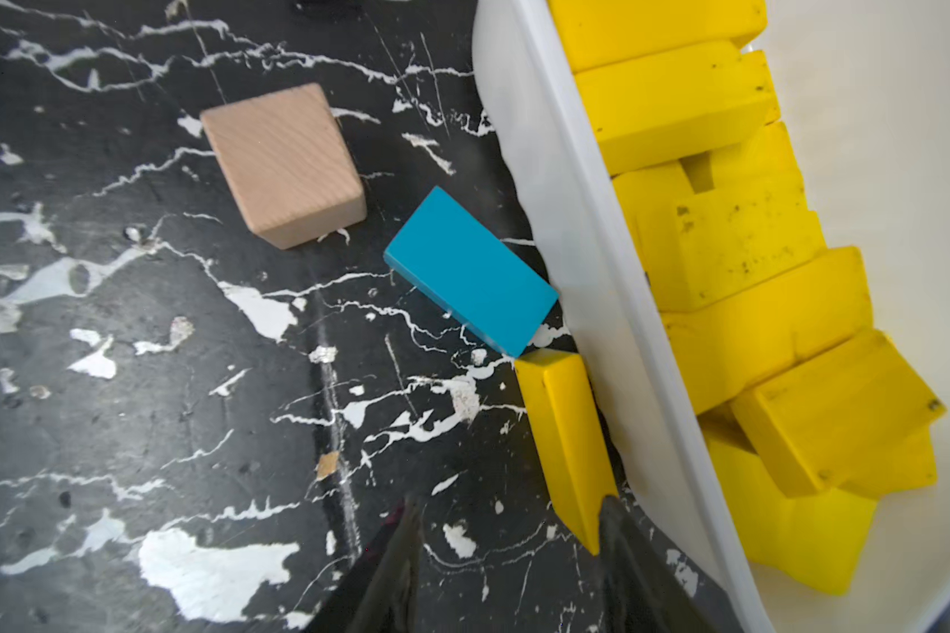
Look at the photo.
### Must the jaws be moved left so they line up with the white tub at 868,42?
no

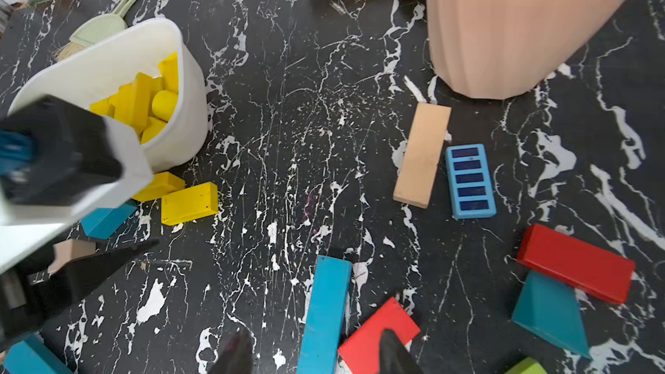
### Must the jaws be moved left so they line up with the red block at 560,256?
no

